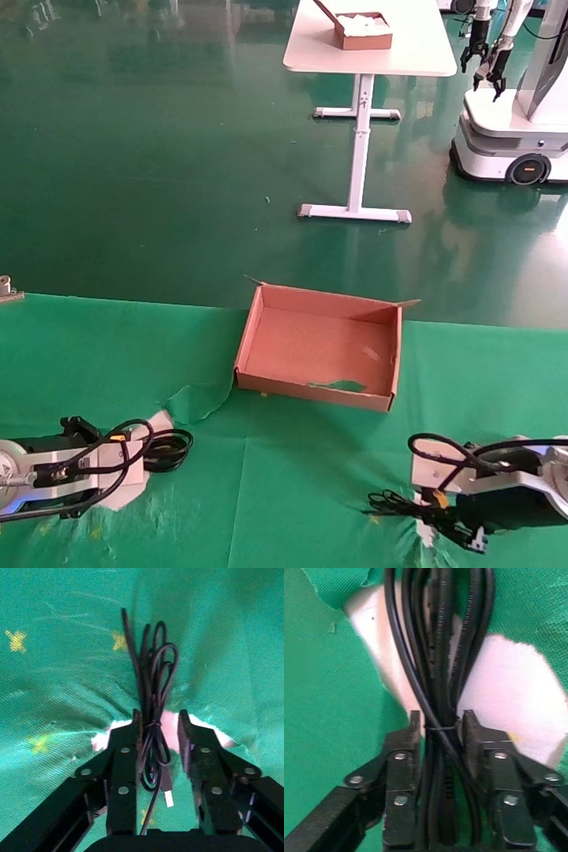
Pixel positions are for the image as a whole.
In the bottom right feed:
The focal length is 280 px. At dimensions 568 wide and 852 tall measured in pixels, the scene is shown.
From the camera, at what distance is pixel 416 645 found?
0.152 m

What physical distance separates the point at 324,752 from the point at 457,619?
0.530 feet

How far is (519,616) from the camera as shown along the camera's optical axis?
0.138 m

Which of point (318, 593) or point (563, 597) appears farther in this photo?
point (318, 593)

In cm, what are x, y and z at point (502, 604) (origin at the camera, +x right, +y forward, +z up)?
(3.8, 14.1, 5.2)

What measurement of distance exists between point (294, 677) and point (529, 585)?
0.189 metres

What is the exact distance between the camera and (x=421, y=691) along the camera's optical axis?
15.1 cm

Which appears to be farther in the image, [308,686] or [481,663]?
[308,686]

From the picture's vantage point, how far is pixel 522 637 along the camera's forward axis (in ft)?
0.458

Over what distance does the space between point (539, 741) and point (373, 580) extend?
0.443 ft

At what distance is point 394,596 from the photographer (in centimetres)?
15.8

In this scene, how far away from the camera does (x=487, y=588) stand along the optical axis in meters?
0.135

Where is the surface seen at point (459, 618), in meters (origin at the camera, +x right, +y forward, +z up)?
(0.018, 0.153, 0.049)

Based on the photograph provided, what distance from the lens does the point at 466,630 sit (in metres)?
0.141

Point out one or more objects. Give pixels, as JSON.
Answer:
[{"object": "power cord", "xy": [437, 643]}]

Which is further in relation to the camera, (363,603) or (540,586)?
(363,603)

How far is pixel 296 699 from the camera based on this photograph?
240 millimetres

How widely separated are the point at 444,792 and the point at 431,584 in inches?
4.34
